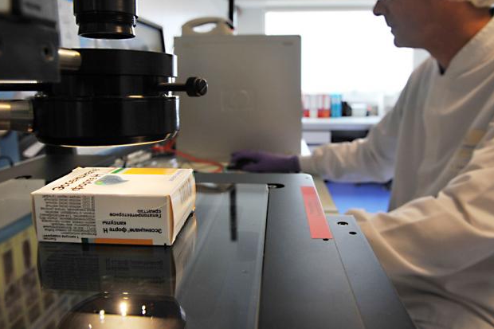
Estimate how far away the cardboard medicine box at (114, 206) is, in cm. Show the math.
Opposite edges: (31, 204), (195, 206)
Physical size ~ 16.9 cm
Apparent size = sqrt((195 - 31)**2 + (206 - 204)**2) = 164 px
Focal length ~ 390 px
Distance from the camera = focal length * physical size / apparent size = 390 * 16.9 / 164 = 40.2 cm
